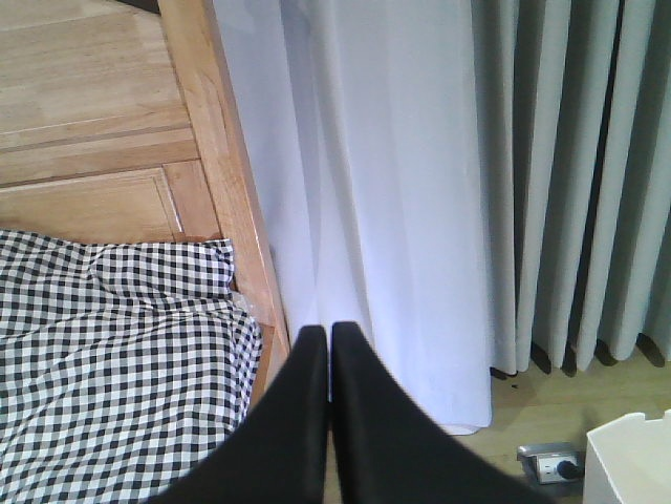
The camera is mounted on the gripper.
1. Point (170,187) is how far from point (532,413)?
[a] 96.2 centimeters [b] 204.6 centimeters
a
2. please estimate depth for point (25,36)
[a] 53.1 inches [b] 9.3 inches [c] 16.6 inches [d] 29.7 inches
d
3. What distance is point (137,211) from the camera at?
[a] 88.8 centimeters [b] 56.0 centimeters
a
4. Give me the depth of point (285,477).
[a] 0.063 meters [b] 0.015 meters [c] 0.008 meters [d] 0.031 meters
a
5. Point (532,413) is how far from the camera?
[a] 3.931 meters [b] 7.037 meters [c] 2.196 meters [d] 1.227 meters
d
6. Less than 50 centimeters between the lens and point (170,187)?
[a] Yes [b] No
b
